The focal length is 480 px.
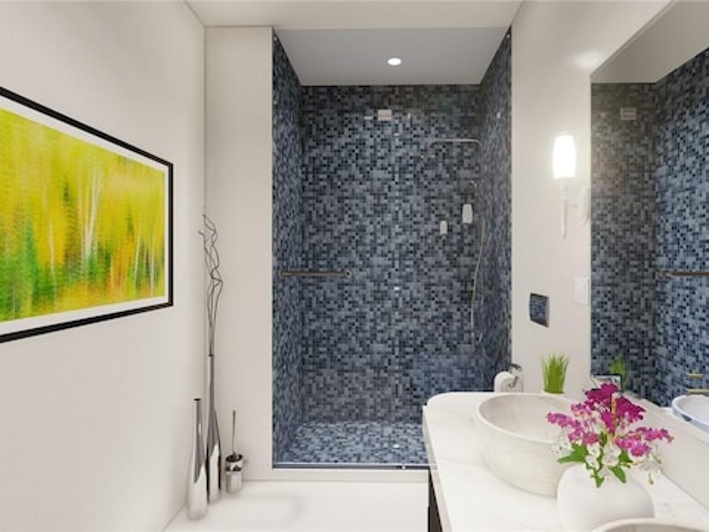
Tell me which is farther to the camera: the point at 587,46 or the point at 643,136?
the point at 587,46

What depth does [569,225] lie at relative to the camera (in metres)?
1.80

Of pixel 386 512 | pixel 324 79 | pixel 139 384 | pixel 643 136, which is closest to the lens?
pixel 643 136

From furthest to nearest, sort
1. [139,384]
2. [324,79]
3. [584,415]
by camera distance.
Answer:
[324,79] → [139,384] → [584,415]

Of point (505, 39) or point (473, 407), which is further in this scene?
point (505, 39)

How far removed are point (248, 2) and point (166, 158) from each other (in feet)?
3.03

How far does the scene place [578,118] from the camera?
1714 millimetres

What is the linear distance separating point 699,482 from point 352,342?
279cm

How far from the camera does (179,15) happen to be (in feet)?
8.08

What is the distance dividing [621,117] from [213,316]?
7.35 ft

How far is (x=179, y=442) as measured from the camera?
8.13 feet

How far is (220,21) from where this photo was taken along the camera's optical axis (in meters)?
2.71

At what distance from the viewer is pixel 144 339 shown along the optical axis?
2110 mm

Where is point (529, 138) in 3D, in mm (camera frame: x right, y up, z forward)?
(842, 613, 2253)

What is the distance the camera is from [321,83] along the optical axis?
11.9 ft

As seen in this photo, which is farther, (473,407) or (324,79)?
(324,79)

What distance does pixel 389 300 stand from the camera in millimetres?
3721

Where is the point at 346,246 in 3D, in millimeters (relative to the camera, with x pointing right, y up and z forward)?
(-58, 154, 3716)

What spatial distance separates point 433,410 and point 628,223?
931 mm

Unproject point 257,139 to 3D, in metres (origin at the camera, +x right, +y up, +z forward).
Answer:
(-0.55, 0.73, 2.79)

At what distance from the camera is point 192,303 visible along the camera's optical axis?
2.61 metres

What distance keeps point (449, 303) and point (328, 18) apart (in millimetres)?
2154

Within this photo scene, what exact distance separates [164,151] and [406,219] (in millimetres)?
1898
